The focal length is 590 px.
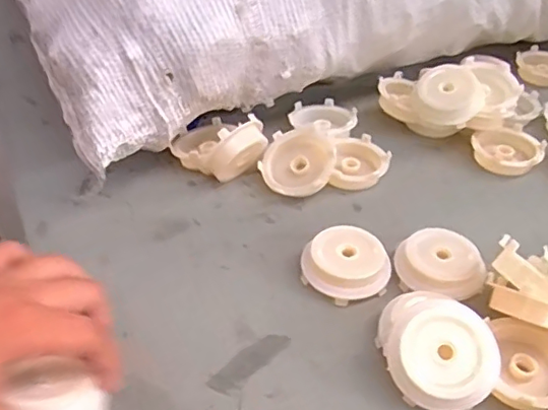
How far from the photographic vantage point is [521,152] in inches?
19.61

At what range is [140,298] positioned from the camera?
0.37 m

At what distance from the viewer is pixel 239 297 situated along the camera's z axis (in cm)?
37.8

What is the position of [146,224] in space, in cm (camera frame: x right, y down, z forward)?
(-9.2, 1.4, 42.4)

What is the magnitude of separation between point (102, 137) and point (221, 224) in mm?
104

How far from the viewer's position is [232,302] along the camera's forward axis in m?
0.37

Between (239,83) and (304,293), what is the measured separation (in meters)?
0.18

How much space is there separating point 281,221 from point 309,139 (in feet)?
0.24

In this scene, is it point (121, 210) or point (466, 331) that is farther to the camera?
point (121, 210)

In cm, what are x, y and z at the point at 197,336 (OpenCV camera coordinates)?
(-4.6, 7.9, 35.3)

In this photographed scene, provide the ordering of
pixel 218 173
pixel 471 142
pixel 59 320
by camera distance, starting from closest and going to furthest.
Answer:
pixel 59 320 < pixel 218 173 < pixel 471 142

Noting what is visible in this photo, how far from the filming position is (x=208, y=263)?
402mm

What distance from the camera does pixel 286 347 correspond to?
0.35m

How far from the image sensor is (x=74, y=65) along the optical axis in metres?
0.40

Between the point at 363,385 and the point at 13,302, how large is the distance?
190 millimetres

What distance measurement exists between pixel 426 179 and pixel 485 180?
0.162 ft

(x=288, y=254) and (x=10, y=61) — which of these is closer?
(x=288, y=254)

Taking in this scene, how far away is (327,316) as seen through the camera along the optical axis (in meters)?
0.37

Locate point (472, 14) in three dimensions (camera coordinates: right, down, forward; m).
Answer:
(0.179, -0.172, 0.530)

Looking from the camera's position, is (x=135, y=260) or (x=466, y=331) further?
(x=135, y=260)

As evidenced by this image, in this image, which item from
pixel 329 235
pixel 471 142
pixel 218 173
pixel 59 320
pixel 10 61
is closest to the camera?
pixel 59 320

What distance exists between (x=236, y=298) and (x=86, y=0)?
22.8cm

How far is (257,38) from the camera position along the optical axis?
0.44 m
